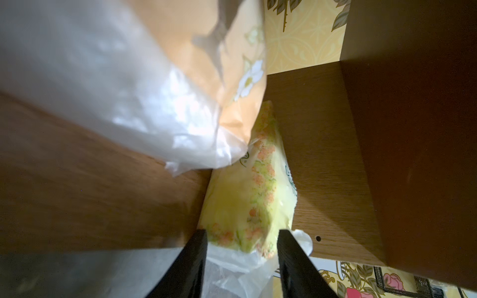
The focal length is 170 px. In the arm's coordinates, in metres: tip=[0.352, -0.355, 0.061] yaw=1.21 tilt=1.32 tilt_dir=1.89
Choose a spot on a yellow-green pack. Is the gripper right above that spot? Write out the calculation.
Yellow-green pack: pixel (245, 206)
Where the gripper would land: (240, 238)
Offset right in the picture ≈ 0.005 m
Offset up in the picture ≈ 0.016 m
Picture right, in the arm's axes = (cos(yaw), sin(yaw)) = (cos(1.21), sin(1.21)) = (0.353, 0.936)
Picture up, in the arm's axes = (-sin(yaw), cos(yaw)) = (-0.936, 0.353)
Move = offset right × picture right + offset up × picture up = 0.005 × (0.353, 0.936) + 0.016 × (-0.936, 0.353) = (-0.013, 0.010) m
Goal = tip + move = (0.352, -0.355) + (-0.013, 0.010) = (0.339, -0.345) m
Length of the move = √((-0.013)² + 0.010²) = 0.016 m
Lined up (within 0.02 m)? 0.016 < 0.02, so yes
